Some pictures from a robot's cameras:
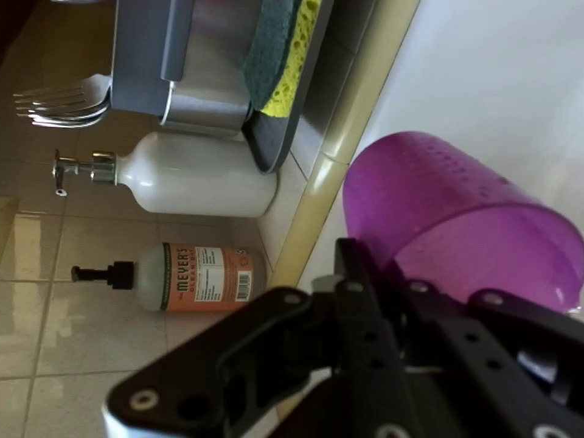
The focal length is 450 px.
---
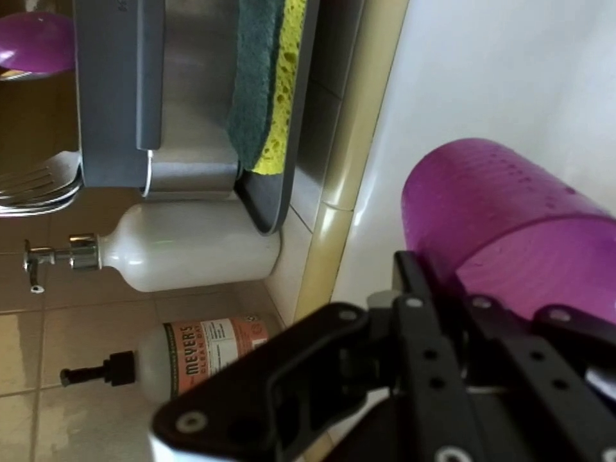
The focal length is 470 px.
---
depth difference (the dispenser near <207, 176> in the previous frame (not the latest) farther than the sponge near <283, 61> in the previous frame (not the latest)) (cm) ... 14.9
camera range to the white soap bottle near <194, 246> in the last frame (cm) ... 41.3
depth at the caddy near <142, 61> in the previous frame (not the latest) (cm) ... 32.6
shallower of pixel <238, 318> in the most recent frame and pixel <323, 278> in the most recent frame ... pixel <323, 278> in the most recent frame
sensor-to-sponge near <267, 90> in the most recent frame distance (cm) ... 26.6
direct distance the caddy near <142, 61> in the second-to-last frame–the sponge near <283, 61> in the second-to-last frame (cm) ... 11.9
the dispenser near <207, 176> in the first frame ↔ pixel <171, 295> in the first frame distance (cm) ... 12.2
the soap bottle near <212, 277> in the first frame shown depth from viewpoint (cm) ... 44.0
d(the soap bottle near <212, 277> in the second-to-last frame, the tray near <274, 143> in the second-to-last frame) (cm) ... 17.2
